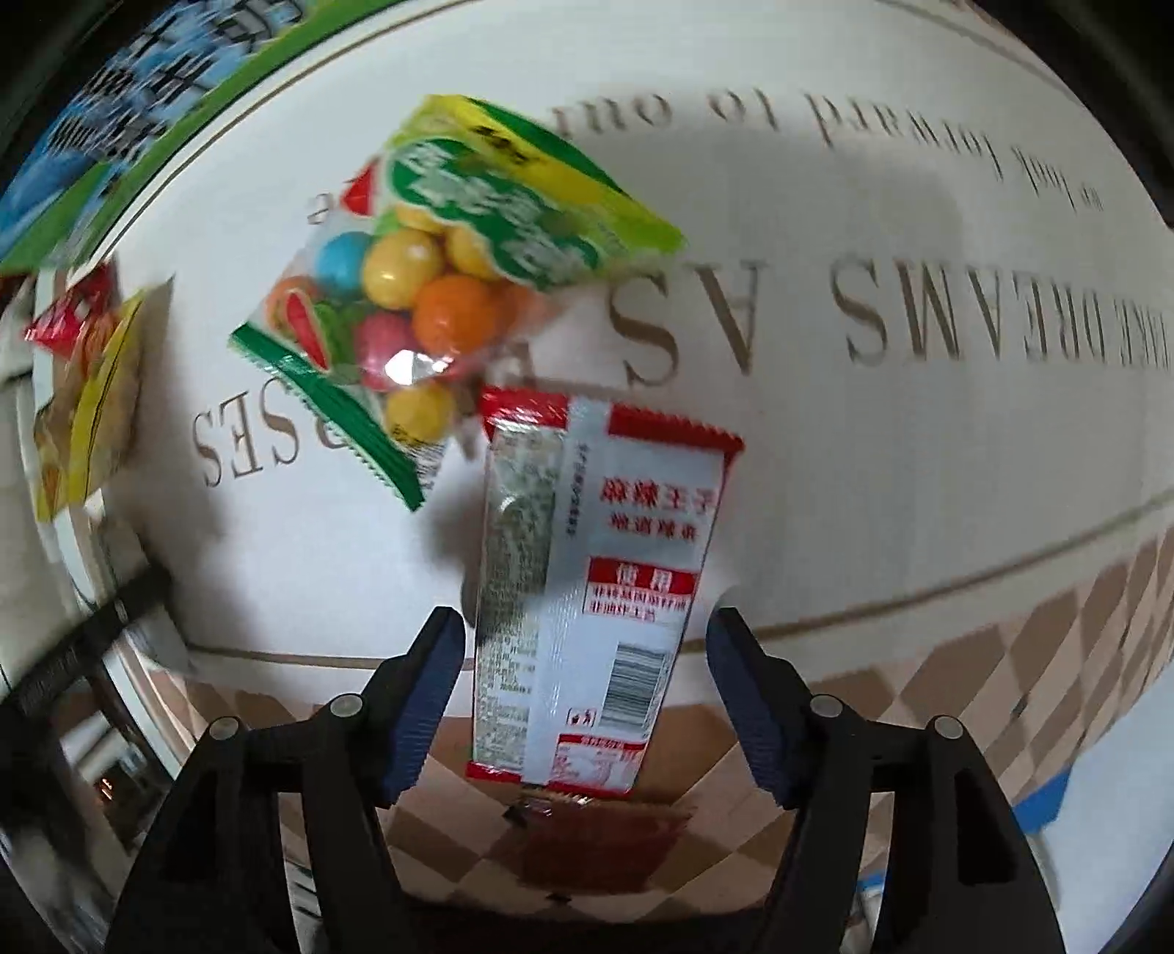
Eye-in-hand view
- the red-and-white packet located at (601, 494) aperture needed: 5.5 cm
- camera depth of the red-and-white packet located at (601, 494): 10.7 cm
